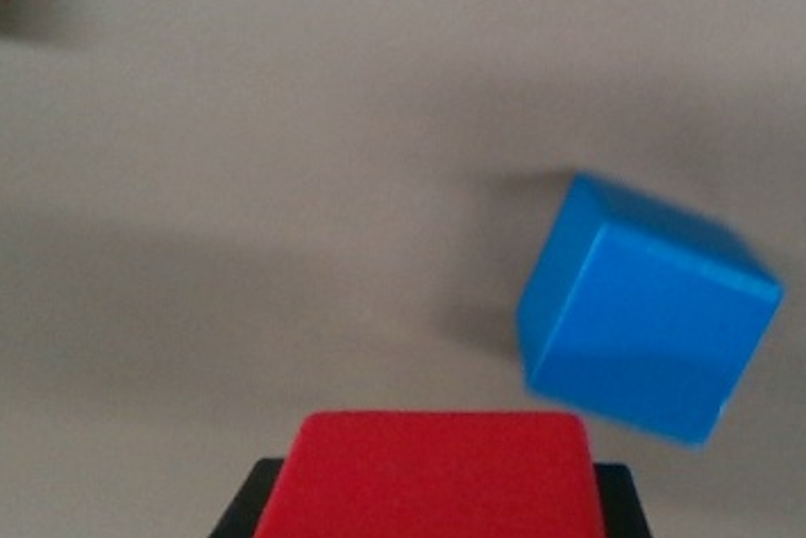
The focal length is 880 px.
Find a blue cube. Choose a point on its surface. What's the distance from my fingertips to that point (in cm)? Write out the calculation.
Where the fingertips would meet: at (449, 511), depth ≈ 16.4 cm
Blue cube: at (648, 309), depth ≈ 21.5 cm
Forward = object depth − fingertip depth = 21.5 − 16.4 = 5.1 cm
Right of the fingertips ≈ 4.5 cm
Down from the fingertips ≈ -3.1 cm
Total distance = √(forward² + right² + down²) = √(5.1² + 4.5² + (-3.1)²) = 7.5 cm
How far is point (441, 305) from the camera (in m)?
0.265
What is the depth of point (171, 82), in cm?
24.5
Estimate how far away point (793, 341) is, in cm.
27.3
